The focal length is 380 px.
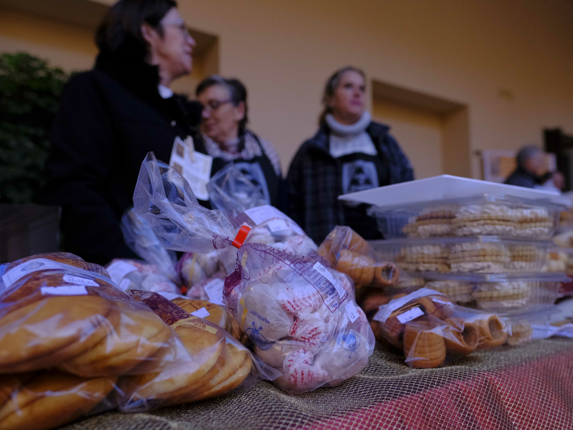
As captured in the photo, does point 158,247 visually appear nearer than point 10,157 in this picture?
Yes

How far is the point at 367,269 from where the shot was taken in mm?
782

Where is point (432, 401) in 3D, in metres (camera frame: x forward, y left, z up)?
(0.56, -0.21, -0.27)

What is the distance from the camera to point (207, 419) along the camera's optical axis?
48 cm

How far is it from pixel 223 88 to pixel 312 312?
64.2 inches

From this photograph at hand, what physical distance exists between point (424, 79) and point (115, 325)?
5.04 metres

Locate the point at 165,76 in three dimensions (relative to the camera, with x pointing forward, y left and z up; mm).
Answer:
(1518, 478, 546)

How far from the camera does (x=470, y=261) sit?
0.87 meters

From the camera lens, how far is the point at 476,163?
5.20 m

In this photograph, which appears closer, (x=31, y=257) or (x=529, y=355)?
(x=31, y=257)

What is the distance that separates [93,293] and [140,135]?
2.91 ft

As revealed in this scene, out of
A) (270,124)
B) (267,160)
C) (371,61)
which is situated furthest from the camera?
(371,61)

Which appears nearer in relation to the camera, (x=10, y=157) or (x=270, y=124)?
(x=10, y=157)

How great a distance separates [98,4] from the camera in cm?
269

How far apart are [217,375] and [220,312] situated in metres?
0.16

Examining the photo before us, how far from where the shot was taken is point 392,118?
495 centimetres

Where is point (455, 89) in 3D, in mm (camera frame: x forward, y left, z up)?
(5050, -2267, 1683)

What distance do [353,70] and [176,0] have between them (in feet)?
5.51

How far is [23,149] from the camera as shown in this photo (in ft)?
7.20

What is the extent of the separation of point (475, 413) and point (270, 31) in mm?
3604

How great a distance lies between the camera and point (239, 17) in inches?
131

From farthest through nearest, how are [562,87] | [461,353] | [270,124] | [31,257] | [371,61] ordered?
[562,87], [371,61], [270,124], [461,353], [31,257]

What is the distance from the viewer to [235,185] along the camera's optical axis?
110 cm
